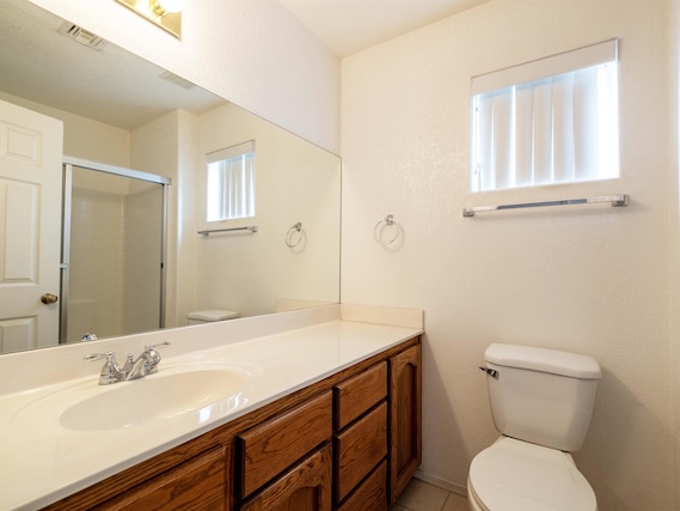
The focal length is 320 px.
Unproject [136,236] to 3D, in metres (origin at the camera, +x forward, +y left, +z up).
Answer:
(1.15, 0.70, 0.07)

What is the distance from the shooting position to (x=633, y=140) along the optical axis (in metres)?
1.24

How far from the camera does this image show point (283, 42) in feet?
5.38

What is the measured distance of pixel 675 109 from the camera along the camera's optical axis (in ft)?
3.67

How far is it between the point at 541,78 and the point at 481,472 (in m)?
1.65

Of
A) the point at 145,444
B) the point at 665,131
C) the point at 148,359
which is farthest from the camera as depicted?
the point at 665,131

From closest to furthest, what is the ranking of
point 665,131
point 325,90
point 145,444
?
point 145,444 → point 665,131 → point 325,90

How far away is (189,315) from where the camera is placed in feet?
4.18

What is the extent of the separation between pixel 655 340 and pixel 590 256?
0.39 m

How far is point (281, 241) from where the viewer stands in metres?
1.76

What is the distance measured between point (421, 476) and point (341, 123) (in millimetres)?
2094

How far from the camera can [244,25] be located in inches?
56.6

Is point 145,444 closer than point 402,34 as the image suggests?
Yes

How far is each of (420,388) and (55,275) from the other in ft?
5.16

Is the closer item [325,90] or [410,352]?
[410,352]

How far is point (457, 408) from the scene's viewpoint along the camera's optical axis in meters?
1.60

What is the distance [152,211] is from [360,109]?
4.40ft

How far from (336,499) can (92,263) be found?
109 centimetres

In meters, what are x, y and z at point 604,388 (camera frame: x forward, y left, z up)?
(1.27, -1.10, -0.55)

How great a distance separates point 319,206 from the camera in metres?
1.98

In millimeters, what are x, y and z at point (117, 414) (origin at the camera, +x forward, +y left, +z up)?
(907, 605, -435)

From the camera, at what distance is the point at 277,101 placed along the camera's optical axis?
5.31ft

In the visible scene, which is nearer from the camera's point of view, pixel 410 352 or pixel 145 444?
pixel 145 444
